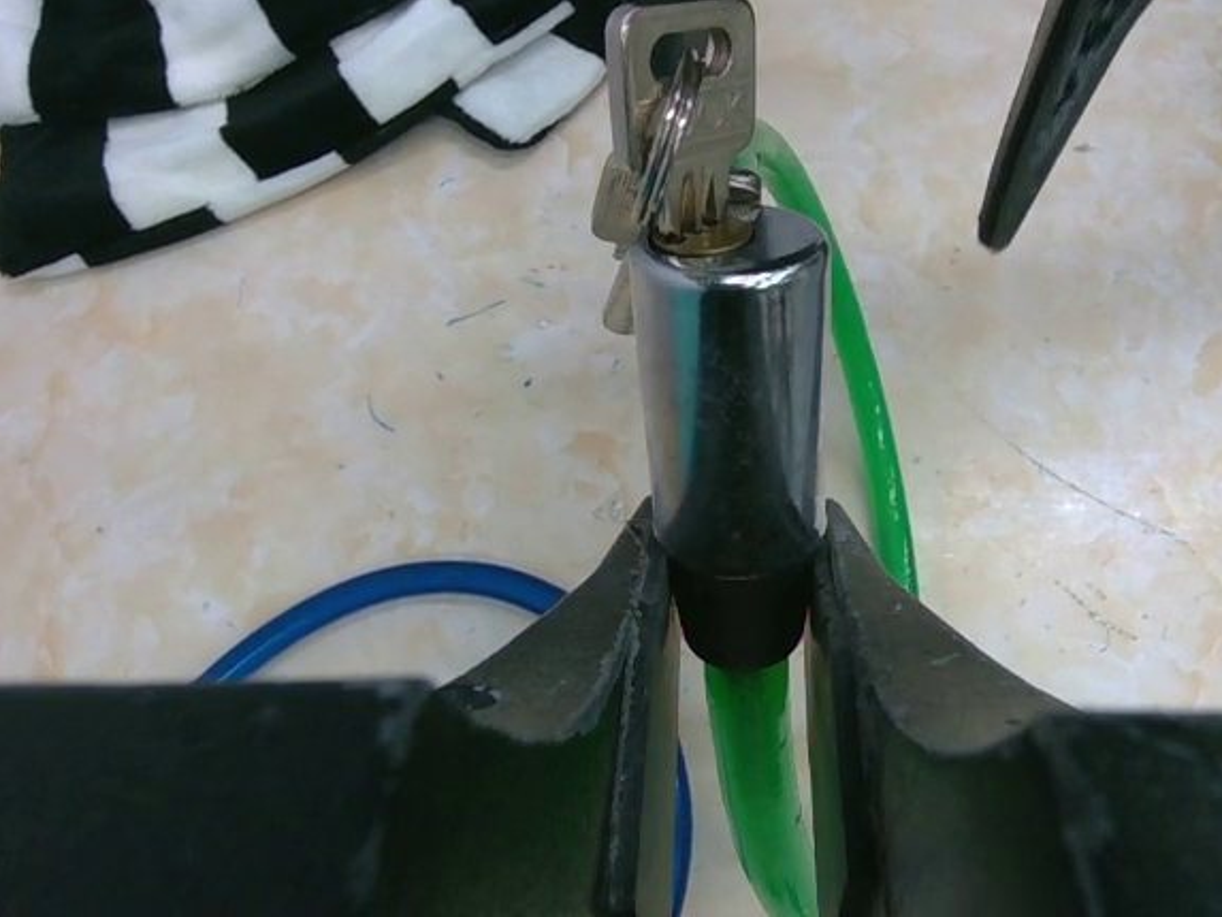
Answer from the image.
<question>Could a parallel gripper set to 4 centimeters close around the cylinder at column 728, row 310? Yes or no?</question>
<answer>yes</answer>
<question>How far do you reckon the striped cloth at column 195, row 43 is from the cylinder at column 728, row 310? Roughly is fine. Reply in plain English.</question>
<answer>The cylinder at column 728, row 310 lies at a distance from the striped cloth at column 195, row 43 of about 42 centimeters.</answer>
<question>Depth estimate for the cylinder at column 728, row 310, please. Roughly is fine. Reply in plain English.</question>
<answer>The distance between the lens and the cylinder at column 728, row 310 is 9 centimeters.</answer>
